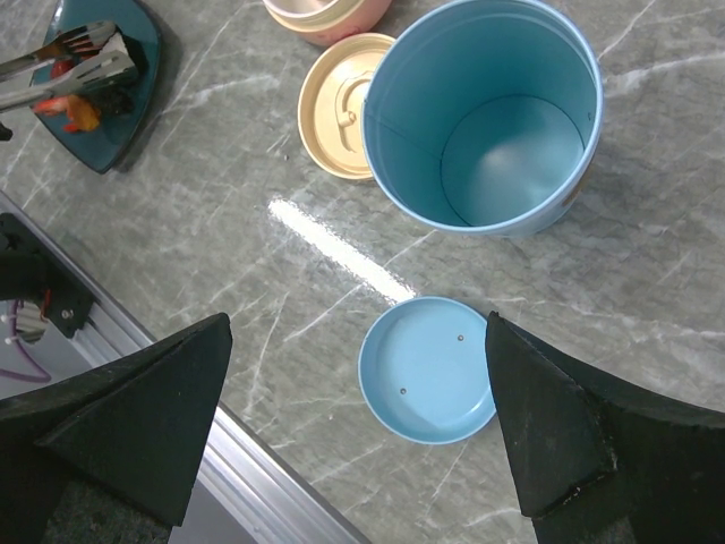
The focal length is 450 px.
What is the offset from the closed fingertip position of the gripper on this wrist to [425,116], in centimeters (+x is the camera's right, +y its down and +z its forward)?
(4.0, -11.7, 13.6)

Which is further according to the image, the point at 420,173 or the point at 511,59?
the point at 420,173

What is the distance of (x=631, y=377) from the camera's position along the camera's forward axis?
0.31m

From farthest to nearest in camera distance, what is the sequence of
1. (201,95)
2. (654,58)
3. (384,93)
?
(201,95) → (654,58) → (384,93)

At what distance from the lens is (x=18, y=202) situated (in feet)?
1.94

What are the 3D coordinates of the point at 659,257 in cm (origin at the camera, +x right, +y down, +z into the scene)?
(19.8, -0.8, 30.3)

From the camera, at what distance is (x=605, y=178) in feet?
1.03

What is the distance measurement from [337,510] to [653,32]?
1.521ft

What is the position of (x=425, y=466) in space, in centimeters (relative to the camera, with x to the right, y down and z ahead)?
(4.7, 16.9, 38.1)

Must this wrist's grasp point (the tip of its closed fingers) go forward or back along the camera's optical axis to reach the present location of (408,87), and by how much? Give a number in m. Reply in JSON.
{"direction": "forward", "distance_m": 0.094}

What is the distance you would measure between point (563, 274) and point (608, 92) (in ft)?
0.43

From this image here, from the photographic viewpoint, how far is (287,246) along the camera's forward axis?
42.3cm

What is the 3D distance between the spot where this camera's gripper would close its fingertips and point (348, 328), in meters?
0.26

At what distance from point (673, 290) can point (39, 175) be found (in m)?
0.70

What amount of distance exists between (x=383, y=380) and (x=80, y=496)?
297mm

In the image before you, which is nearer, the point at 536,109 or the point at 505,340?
the point at 505,340

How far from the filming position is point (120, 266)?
0.52m

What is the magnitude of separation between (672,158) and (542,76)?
111 mm

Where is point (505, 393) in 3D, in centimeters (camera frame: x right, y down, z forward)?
(3.8, 3.5, 12.5)

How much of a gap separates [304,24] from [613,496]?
1.214ft

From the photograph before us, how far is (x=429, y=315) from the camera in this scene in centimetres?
35.8

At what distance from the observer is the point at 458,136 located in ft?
1.14

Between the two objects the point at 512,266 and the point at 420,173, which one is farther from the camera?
the point at 512,266

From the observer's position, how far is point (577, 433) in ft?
0.27

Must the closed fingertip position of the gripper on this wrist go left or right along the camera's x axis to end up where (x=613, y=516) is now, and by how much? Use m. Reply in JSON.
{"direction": "right", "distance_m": 0.044}

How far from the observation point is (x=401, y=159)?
265 millimetres

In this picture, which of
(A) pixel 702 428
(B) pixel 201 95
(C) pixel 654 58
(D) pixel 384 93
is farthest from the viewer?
(B) pixel 201 95
